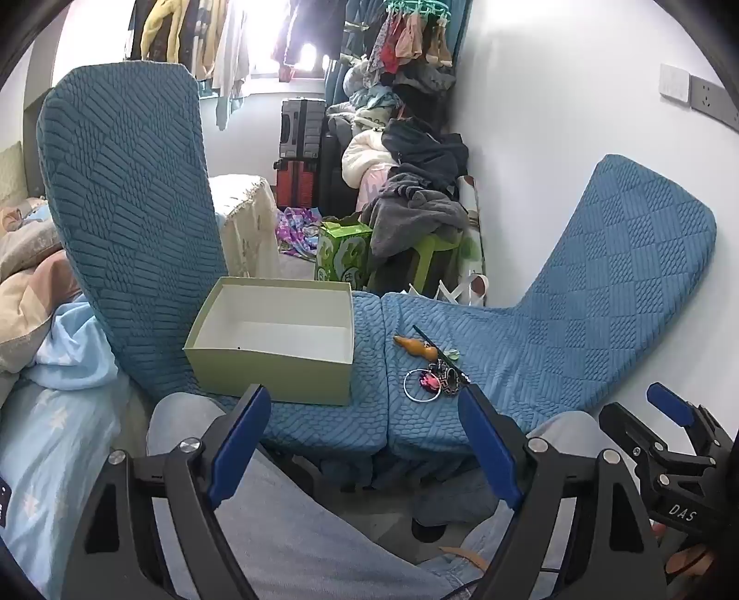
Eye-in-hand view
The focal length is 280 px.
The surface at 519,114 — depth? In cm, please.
74.4 cm
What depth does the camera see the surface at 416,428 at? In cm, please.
42.0 cm
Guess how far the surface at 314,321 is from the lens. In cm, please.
55.2 cm
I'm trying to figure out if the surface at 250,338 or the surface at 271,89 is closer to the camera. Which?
the surface at 250,338
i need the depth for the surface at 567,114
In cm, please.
50.6 cm
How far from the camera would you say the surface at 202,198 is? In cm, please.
45.8 cm
